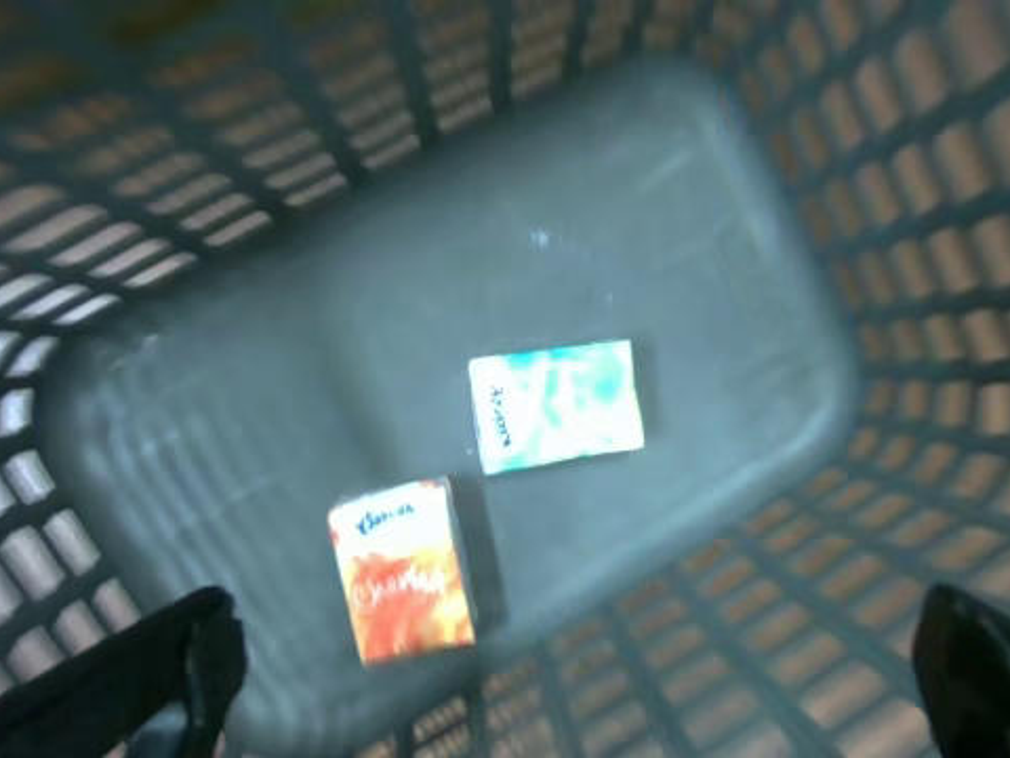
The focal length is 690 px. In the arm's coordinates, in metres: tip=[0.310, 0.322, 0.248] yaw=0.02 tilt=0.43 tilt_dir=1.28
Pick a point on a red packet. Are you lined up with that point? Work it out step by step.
Red packet: at (394, 535)
Spot straight below the gripper: (508, 429)
Error right in the image ≈ -0.051 m
Error up in the image ≈ -0.046 m
Image right, in the arm's axes = (cos(yaw), sin(yaw)) = (cos(0.02), sin(0.02)) = (1.000, 0.020)
Image up, in the arm's axes = (-sin(yaw), cos(yaw)) = (-0.020, 1.000)
Move = error right * image right + error up * image up = -0.051 * (1.000, 0.020) + (-0.046) * (-0.020, 1.000) = (-0.050, -0.047) m
Target = tip + move = (0.310, 0.322) + (-0.050, -0.047) = (0.260, 0.275) m
Length of the move = sqrt((-0.050)^2 + (-0.047)^2) = 0.069 m
Lined up (within 0.02 m)? 0.069 >= 0.02, so no
